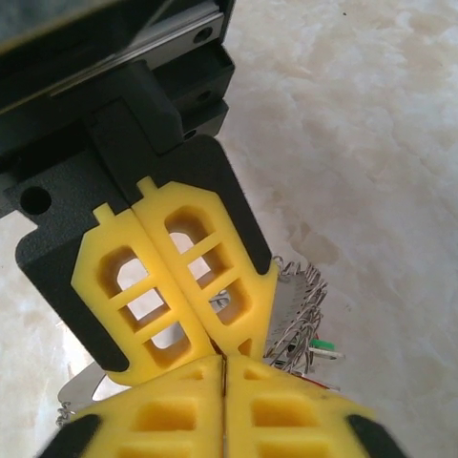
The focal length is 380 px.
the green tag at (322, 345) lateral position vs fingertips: right 6.4 centimetres
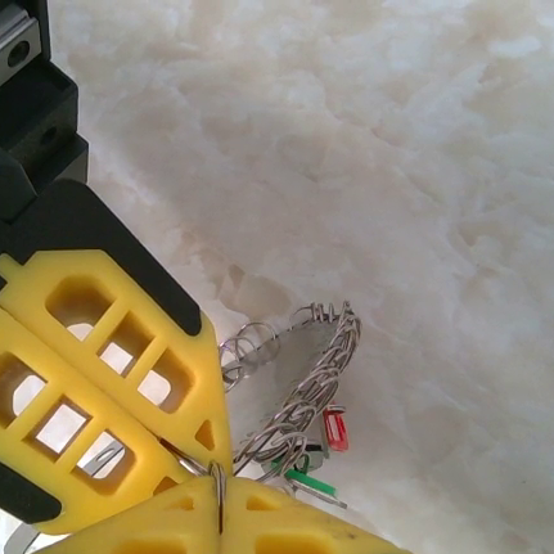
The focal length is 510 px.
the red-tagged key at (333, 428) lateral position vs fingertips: right 4.9 centimetres
